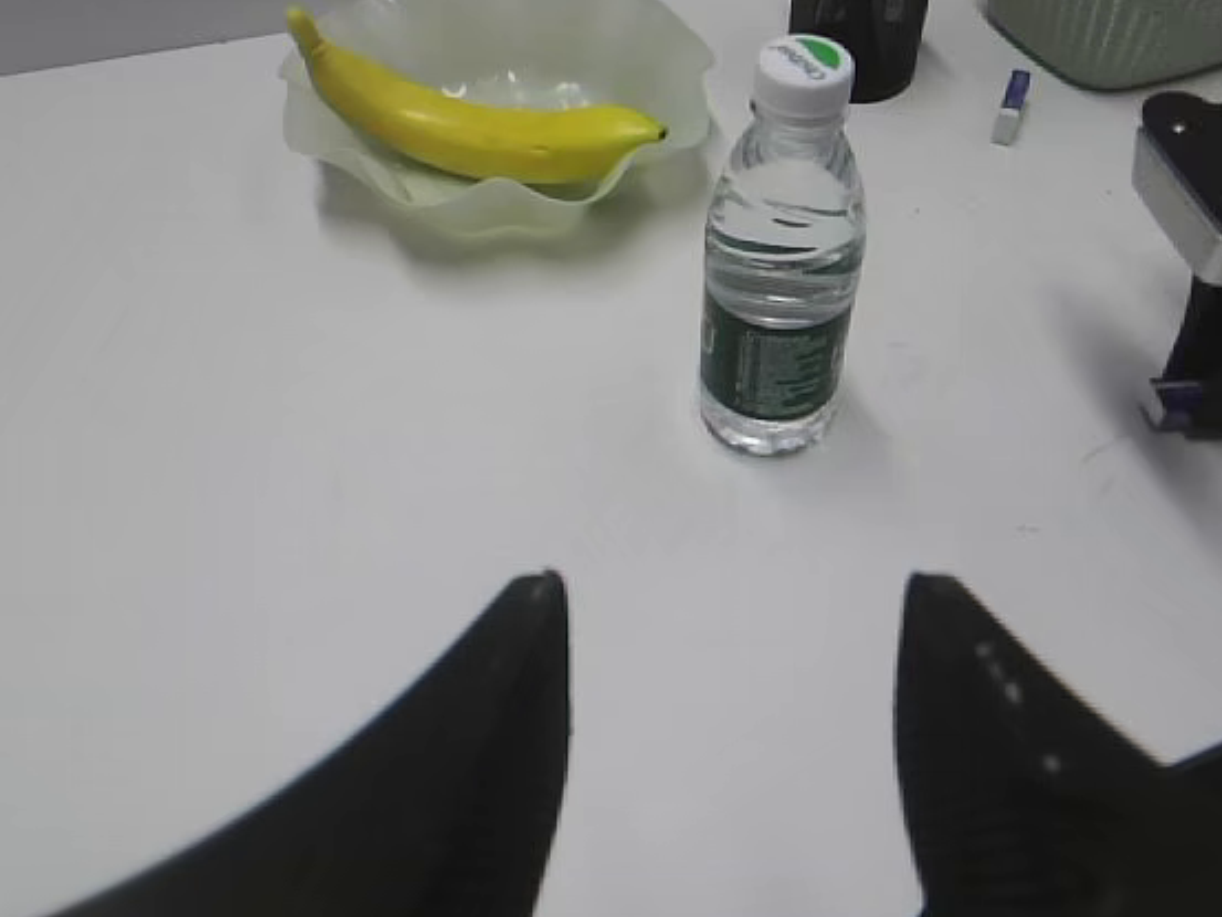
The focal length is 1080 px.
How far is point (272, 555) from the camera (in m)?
0.412
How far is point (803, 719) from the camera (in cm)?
37.6
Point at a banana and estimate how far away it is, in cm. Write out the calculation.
Pixel: (473, 140)
Opposite edges: (308, 70), (615, 163)
Apparent span = sqrt((615 - 308)^2 + (163 - 70)^2) = 321 px
Actual span ≈ 15.9 cm
Distance = focal length * actual span / apparent span = 1080 * 15.9 / 321 = 53.5 cm
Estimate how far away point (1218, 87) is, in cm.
65.5
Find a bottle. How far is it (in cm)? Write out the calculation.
Pixel: (787, 202)
Opposite edges: (705, 241), (862, 248)
Apparent span = sqrt((862 - 705)^2 + (248 - 241)^2) = 157 px
Actual span ≈ 5.6 cm
Distance = focal length * actual span / apparent span = 1080 * 5.6 / 157 = 38.5 cm
